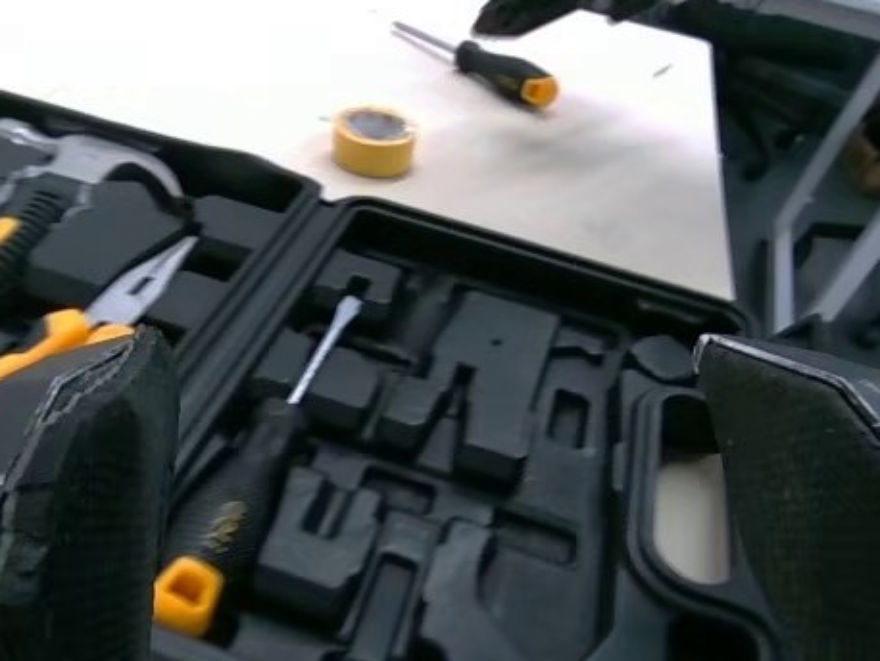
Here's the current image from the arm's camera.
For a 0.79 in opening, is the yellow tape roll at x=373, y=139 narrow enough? Nope.
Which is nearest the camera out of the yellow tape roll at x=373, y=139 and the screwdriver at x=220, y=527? The screwdriver is closer.
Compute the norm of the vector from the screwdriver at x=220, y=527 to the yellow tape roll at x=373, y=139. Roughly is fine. ~27 cm
